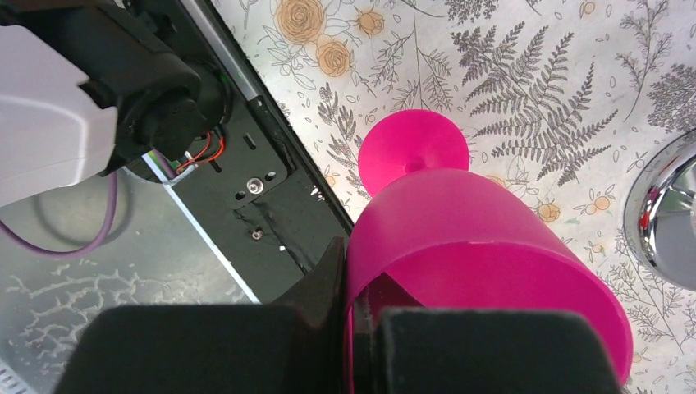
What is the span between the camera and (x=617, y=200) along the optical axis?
0.302 m

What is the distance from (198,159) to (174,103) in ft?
0.422

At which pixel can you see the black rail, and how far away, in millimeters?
(247, 180), 322 millimeters

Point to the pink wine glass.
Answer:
(492, 246)

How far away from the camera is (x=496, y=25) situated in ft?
0.885

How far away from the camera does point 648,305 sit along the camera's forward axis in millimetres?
329

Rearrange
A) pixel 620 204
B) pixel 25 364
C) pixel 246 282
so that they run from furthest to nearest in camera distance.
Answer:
pixel 25 364 > pixel 246 282 > pixel 620 204

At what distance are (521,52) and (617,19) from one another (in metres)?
0.069

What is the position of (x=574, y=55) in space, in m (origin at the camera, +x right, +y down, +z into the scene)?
(0.172, -0.112, 0.271)

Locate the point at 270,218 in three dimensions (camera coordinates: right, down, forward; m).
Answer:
(-0.077, 0.017, 0.337)

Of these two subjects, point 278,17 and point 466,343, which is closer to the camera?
point 466,343

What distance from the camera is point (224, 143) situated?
31.1 centimetres

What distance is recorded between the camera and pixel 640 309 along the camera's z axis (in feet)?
1.086

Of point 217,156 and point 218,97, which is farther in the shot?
point 217,156

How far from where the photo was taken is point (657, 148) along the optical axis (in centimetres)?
28.6

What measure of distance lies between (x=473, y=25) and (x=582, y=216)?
0.188 metres

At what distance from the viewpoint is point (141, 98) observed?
0.561ft

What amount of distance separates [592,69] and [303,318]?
323mm

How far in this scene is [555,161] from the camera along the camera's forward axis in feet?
0.973
